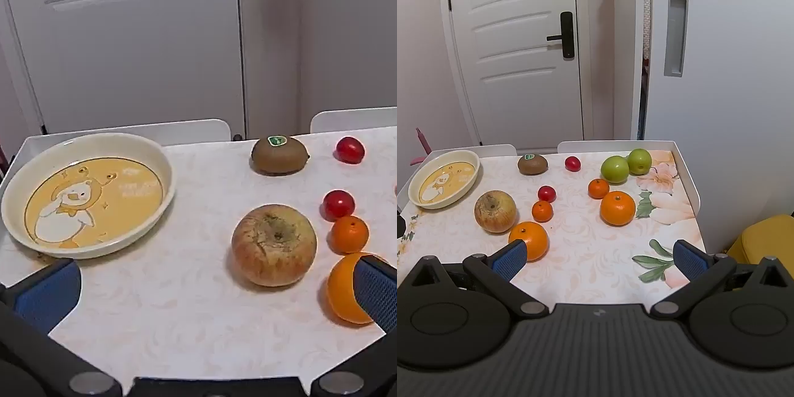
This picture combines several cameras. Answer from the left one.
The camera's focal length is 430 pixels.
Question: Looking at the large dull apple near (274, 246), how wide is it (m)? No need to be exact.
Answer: 0.07m

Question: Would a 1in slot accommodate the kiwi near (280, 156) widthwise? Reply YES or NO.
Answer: NO

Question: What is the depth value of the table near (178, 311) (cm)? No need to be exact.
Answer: 35cm

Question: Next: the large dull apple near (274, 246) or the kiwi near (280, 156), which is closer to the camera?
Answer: the large dull apple

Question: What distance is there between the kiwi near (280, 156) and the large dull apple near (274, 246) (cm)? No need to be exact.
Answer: 16cm

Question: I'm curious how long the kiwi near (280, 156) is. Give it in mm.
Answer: 66mm

